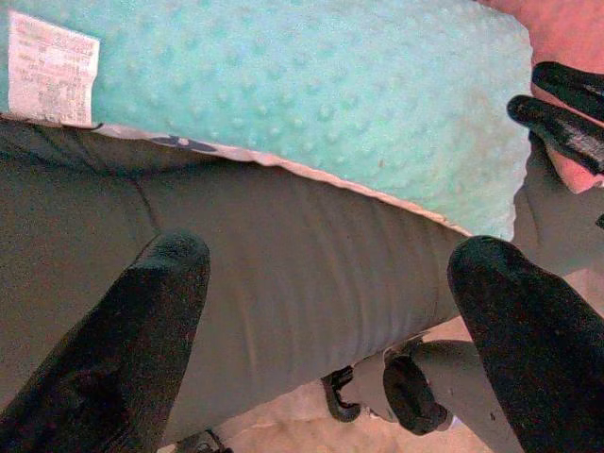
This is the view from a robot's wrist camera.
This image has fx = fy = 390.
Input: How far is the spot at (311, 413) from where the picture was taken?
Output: ~75.5cm
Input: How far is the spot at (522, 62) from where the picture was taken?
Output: ~35.8cm
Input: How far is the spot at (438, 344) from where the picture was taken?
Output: ~42.4cm
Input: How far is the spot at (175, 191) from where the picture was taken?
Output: ~29.9cm
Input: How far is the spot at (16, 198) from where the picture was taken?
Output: ~24.9cm
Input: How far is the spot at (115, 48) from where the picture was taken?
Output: ~22.5cm
